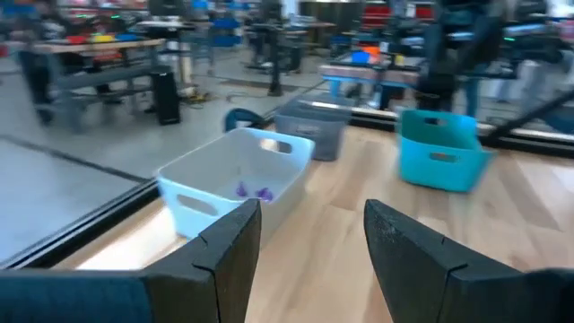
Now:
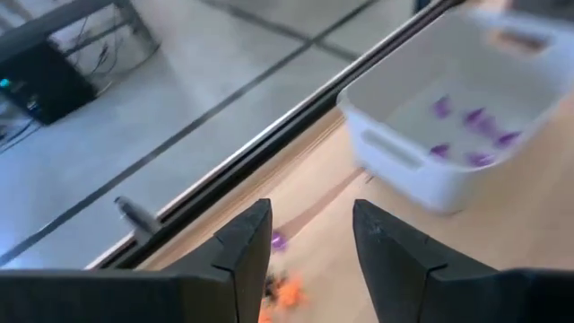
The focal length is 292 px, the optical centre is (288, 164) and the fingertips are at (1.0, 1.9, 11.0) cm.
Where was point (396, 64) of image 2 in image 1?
[204, 155]
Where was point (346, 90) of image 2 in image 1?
[162, 169]
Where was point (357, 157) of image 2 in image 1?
[176, 228]
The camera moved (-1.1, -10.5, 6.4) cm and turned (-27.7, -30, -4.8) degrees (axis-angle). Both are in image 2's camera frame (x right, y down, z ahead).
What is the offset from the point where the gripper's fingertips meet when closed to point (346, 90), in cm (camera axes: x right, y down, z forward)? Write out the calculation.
In image 1: (162, 169)
Lens distortion: small
With the camera's turn undone = (162, 169) rotated by (27.7, 30, 4.8) degrees = (326, 15)
Disparity in y = 15 - 90 = -75 px
Pixels from centre = 15 - 164 = -149 px
Depth = (focal length × move down - pixels from centre × move ahead) / disparity = (292 × (-10.5) - (-149) × 6.4) / (-75) = (-3066 - (-953.6)) / (-75) = -2112.4 / (-75) = 28.2 cm
Right of the camera = (x - centre x) × depth / focal length = (346 - 288) × 28.2 / 292 = 5.6 cm
Down from the camera = (y - centre y) × depth / focal length = (90 - 164) × 28.2 / 292 = -7.1 cm
Offset = (right, down, depth) - fingertips = (5.6, -7.1, 28.2) - (1.0, 1.9, 11.0) = (4.6, -9.0, 17.2) cm
Between the fingers? no
